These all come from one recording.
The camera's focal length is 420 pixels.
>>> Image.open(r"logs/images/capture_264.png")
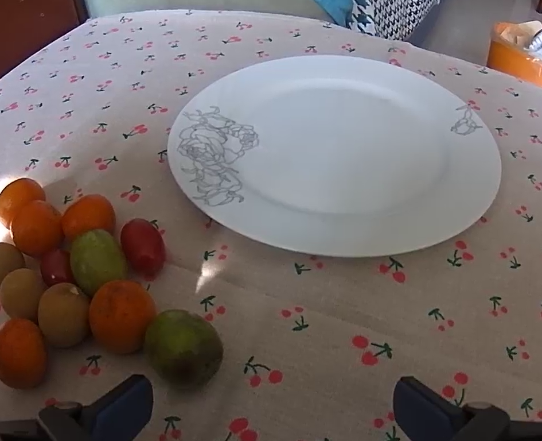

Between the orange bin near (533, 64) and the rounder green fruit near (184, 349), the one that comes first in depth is the rounder green fruit.
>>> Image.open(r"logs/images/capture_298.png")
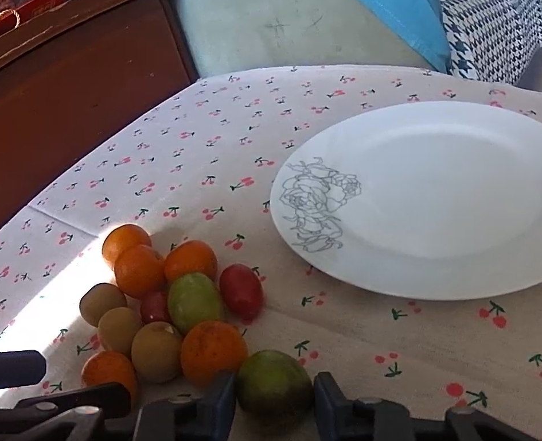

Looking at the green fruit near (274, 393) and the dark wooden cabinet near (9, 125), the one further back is the dark wooden cabinet.
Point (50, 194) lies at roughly 39 centimeters from the camera.
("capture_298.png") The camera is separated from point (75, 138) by 44 centimeters.
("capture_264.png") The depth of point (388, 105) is 29 centimeters.
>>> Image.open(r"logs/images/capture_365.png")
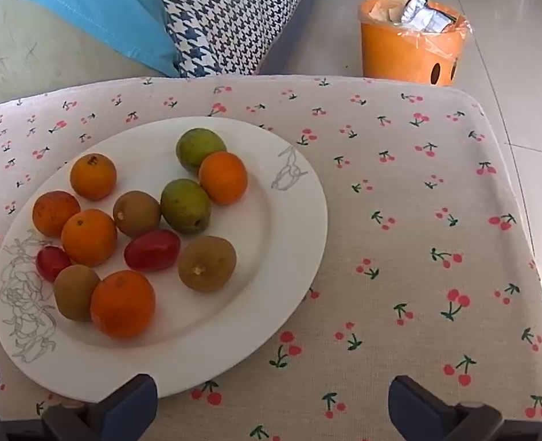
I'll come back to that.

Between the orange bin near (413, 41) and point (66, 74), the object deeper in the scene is the orange bin near (413, 41).
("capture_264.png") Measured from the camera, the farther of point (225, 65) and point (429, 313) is point (225, 65).
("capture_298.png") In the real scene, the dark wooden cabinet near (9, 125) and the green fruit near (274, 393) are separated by 39 centimeters, point to point.
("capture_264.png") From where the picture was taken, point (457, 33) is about 123 centimeters away.
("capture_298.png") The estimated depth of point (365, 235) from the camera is 23 centimeters.
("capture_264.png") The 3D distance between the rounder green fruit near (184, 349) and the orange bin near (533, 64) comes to 72 centimeters.
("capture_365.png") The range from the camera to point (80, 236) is 22 centimeters.
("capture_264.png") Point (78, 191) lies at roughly 25 centimeters from the camera.
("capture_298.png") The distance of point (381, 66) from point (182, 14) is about 28 centimeters.
